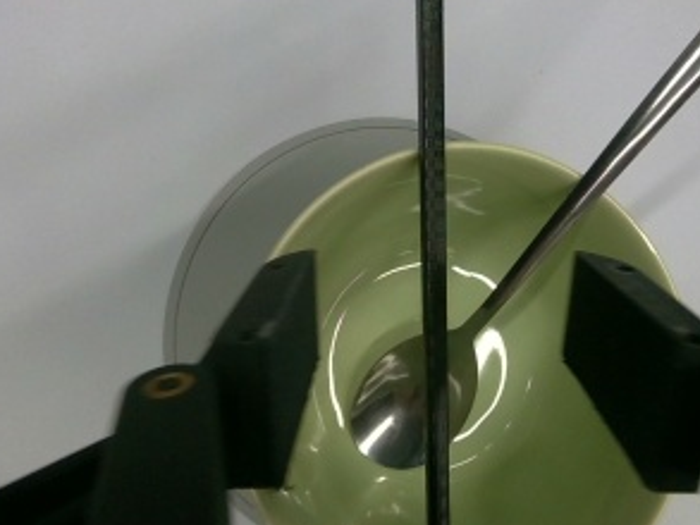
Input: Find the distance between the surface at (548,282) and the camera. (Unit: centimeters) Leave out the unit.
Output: 17.3
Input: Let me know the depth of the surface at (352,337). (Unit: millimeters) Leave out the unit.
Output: 177
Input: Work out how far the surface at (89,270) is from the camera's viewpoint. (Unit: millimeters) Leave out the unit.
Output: 183
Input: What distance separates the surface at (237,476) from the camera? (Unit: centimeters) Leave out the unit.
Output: 7.4
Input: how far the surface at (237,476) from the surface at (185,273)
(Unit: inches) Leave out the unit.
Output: 4.8
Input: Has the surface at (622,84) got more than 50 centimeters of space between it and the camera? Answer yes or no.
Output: no
